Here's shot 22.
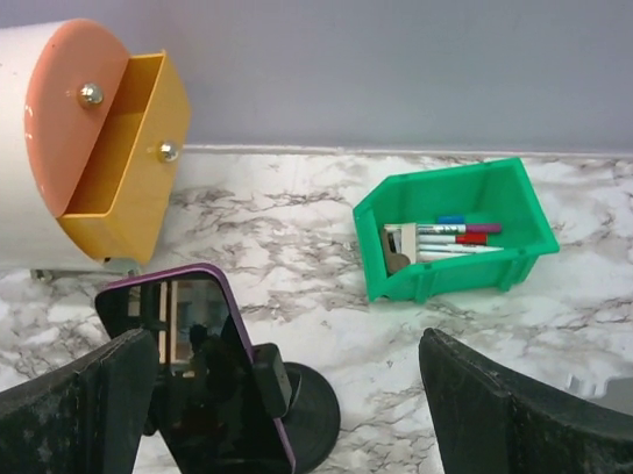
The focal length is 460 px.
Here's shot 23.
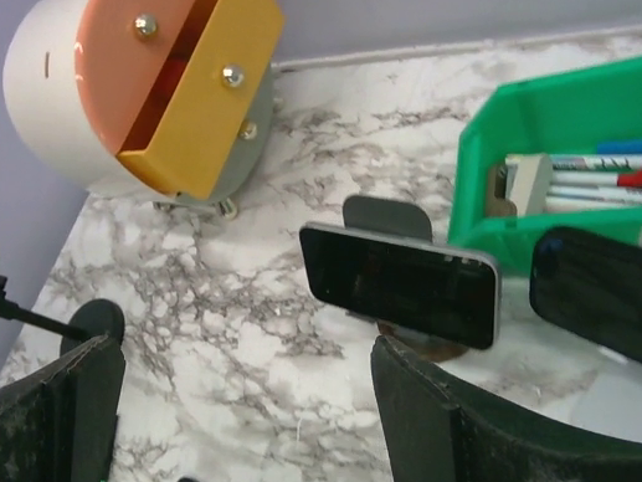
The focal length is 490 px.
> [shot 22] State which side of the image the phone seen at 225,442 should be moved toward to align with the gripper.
right
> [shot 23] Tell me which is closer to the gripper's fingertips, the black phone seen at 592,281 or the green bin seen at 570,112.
black phone
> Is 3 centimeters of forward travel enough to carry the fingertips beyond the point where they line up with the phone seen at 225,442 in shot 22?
Yes.
